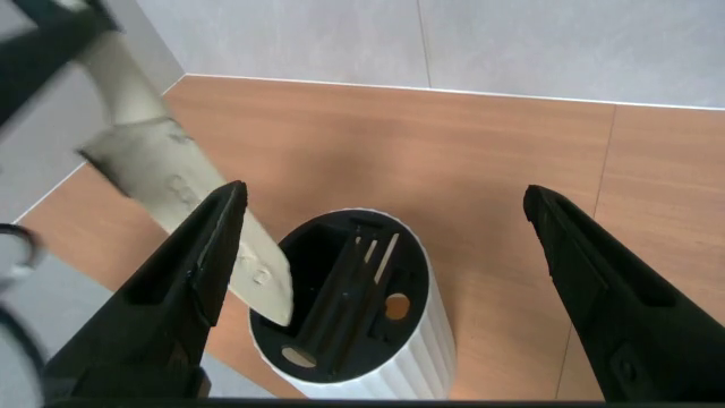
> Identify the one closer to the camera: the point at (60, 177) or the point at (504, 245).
point at (504, 245)
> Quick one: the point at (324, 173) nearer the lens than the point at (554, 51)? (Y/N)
N
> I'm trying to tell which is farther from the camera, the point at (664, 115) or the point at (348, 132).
point at (348, 132)
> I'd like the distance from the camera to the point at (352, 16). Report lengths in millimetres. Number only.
658
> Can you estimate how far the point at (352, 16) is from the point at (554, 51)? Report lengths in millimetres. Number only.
338
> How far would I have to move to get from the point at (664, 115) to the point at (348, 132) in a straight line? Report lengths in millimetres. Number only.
501
